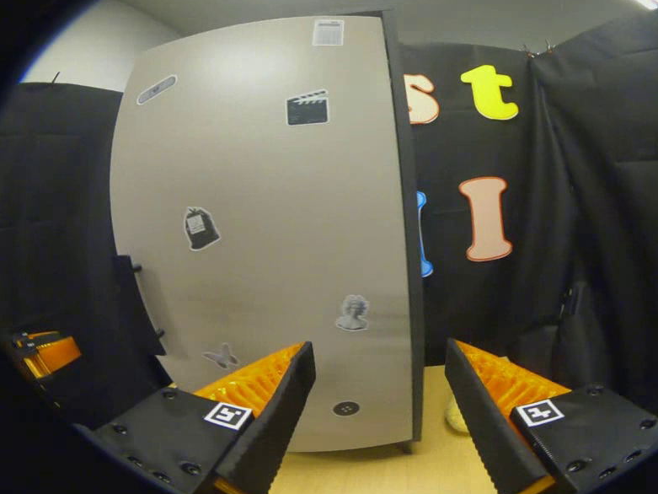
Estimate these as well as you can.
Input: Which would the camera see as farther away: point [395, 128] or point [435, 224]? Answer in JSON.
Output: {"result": "point [435, 224]"}
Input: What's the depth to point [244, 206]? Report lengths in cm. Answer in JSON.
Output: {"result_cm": 30.7}
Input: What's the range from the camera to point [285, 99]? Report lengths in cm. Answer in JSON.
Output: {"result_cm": 28.2}
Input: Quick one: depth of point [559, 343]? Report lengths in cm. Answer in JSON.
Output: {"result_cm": 66.7}
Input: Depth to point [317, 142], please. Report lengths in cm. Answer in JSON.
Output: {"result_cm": 28.9}
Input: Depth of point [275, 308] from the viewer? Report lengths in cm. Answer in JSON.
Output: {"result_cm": 33.1}
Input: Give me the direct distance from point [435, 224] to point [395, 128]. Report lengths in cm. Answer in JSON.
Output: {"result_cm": 59.7}
